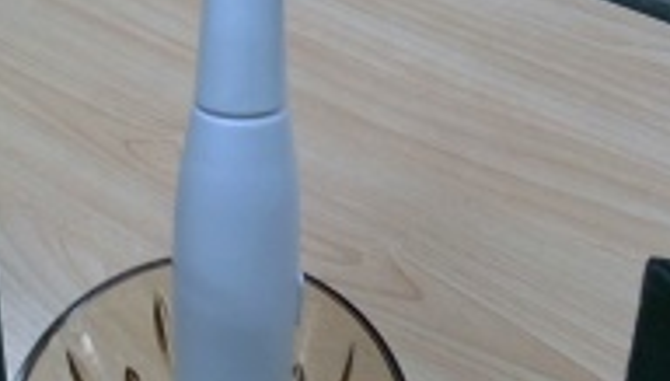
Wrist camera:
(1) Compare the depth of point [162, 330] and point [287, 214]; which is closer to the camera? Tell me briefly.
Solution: Point [287, 214] is closer to the camera.
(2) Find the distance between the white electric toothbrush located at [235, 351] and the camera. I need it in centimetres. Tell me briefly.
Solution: 13.6 cm or so.
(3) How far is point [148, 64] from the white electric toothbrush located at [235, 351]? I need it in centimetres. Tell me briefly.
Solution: Around 21.5 cm.
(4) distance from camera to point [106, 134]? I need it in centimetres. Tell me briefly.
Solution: The camera is 30.1 cm from point [106, 134].
